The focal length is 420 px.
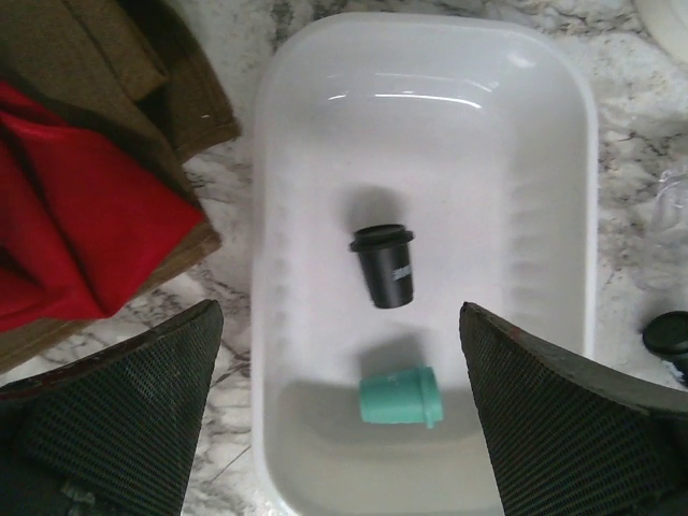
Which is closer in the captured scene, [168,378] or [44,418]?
[44,418]

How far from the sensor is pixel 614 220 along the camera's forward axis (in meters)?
0.271

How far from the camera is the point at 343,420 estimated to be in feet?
0.836

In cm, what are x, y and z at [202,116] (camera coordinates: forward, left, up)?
(24.5, 8.2, 8.3)

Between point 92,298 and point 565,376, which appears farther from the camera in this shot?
point 92,298

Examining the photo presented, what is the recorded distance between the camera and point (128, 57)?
0.204m

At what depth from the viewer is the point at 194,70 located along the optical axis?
246 mm

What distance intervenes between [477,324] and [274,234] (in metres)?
0.150

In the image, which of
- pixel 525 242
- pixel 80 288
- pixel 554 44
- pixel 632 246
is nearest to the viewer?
pixel 554 44

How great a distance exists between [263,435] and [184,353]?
0.094 meters

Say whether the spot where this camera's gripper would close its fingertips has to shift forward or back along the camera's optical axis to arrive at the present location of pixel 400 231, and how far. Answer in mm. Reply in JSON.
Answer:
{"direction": "forward", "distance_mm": 81}

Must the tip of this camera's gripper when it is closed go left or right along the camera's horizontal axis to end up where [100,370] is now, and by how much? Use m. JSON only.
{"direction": "left", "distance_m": 0.043}

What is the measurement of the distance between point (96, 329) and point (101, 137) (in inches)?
4.45

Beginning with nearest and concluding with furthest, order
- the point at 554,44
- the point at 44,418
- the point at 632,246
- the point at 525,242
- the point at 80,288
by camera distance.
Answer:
the point at 44,418 → the point at 554,44 → the point at 80,288 → the point at 525,242 → the point at 632,246

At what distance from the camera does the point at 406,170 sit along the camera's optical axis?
255mm

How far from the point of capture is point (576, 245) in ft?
0.679

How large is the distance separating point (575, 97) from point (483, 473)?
0.669 feet

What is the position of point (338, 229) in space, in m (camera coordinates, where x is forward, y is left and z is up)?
(0.254, 0.003, 0.018)

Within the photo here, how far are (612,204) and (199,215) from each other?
0.849 ft

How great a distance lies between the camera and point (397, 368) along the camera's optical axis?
0.848 feet

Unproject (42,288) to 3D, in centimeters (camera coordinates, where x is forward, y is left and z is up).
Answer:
(21.7, 15.7, -1.5)

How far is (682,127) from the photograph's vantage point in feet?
0.899

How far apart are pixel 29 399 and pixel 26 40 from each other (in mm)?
221

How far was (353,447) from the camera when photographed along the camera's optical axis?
253 millimetres

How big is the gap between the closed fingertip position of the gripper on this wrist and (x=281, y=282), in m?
0.103

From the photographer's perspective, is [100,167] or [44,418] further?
[100,167]

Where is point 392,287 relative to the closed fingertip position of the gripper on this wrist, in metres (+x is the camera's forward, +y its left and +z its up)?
(0.081, -0.033, 0.003)
